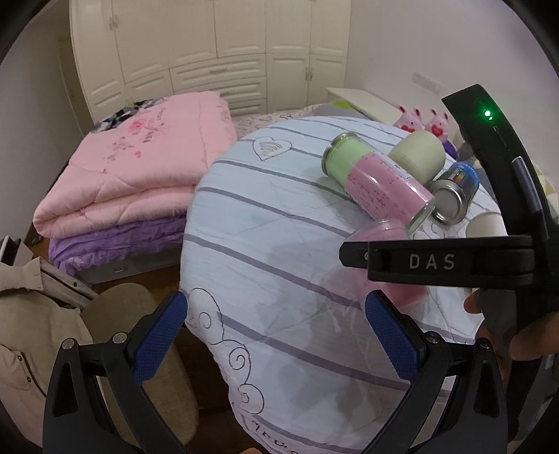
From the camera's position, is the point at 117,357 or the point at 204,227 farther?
the point at 204,227

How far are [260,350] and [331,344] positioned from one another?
0.055 metres

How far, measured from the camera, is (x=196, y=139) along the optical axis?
0.725 m

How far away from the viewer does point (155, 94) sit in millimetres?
1318

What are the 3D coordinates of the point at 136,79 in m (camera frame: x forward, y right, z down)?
(1.143, -1.127, -1.216)

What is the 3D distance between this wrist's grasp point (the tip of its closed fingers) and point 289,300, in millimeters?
49

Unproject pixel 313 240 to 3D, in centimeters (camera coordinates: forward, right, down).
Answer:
(21.1, 3.8, 1.1)

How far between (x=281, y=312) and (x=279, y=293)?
1.7cm

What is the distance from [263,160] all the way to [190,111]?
34.41 inches

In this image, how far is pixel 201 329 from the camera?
16.9 centimetres

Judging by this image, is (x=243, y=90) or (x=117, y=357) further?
(x=243, y=90)

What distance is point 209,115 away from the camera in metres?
0.879

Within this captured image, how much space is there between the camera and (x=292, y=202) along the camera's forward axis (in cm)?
24.4

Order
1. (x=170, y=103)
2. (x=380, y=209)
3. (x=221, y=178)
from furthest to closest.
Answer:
(x=170, y=103), (x=221, y=178), (x=380, y=209)

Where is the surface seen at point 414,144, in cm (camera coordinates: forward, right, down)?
(23.5, 19.2, -11.7)

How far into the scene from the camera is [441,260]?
0.065 m

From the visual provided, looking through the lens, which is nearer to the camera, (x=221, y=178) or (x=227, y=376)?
(x=227, y=376)

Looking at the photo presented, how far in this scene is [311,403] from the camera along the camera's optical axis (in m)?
0.116

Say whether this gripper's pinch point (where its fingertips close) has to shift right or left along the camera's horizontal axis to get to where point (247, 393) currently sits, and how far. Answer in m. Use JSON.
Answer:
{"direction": "left", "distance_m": 0.020}

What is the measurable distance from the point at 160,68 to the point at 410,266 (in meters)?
1.953

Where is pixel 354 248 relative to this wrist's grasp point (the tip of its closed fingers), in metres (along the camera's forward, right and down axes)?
(0.012, 0.055, -0.022)

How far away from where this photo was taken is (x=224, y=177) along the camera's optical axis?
27.4cm

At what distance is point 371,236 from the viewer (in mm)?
153

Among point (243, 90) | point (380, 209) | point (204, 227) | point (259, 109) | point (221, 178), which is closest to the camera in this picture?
point (380, 209)

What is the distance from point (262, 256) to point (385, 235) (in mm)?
110

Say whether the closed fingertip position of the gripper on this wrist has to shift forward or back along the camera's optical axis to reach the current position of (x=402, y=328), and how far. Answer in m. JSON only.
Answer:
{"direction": "back", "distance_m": 0.062}

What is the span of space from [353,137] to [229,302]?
0.224m
